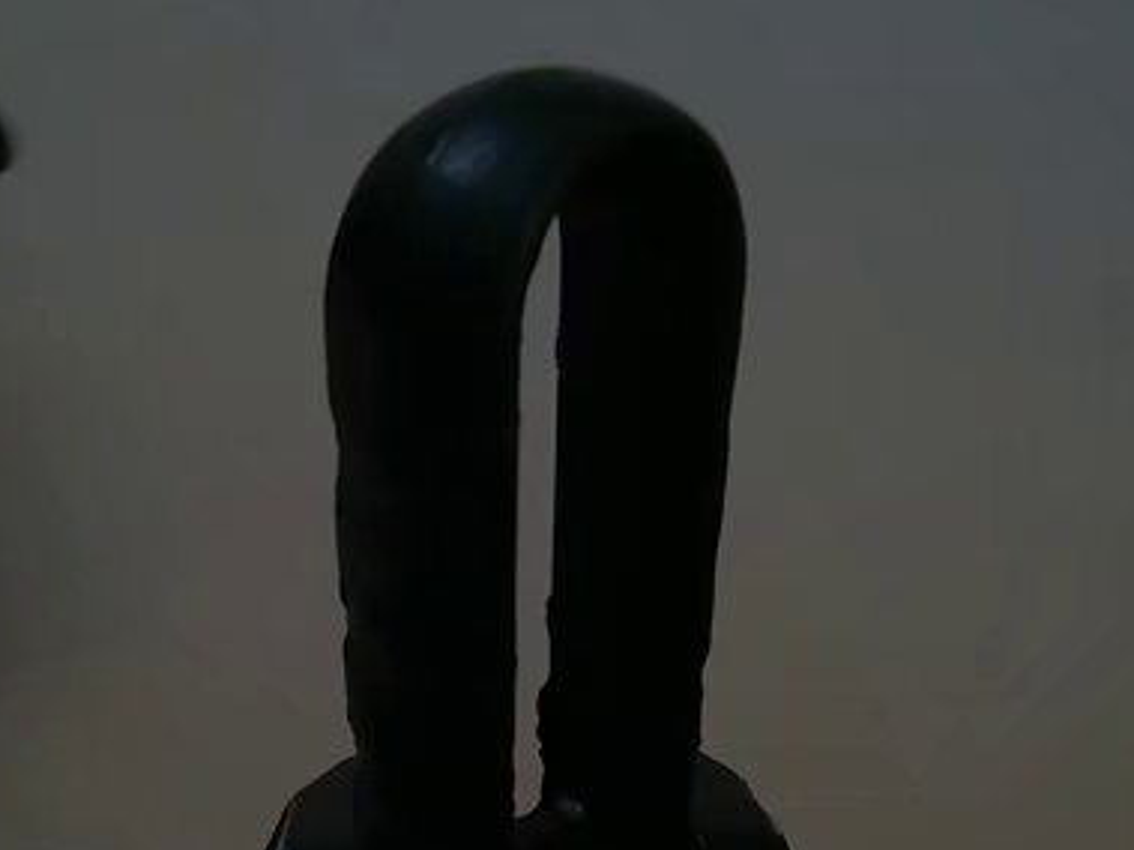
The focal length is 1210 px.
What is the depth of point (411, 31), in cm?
33.4
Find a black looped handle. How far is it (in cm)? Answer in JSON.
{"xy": [483, 228], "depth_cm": 6.1}
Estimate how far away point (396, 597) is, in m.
0.066
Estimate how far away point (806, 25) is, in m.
0.292
